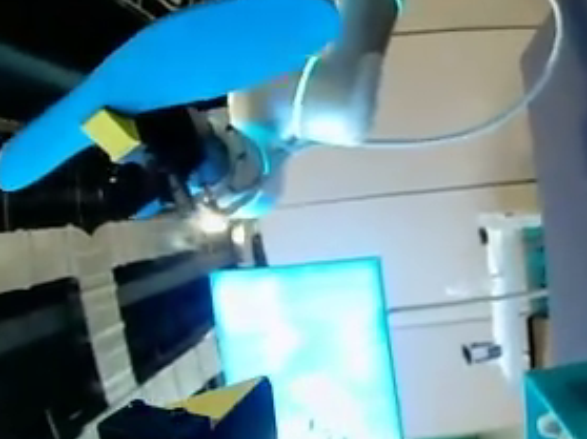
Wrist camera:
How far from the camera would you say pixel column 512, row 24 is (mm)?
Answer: 1883 millimeters
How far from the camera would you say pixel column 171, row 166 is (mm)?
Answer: 350 millimeters
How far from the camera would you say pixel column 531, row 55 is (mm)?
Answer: 811 millimeters
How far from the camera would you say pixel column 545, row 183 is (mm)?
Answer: 825 millimeters
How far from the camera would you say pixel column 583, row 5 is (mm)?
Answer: 508 millimeters
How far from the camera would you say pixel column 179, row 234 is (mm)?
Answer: 6817 millimeters
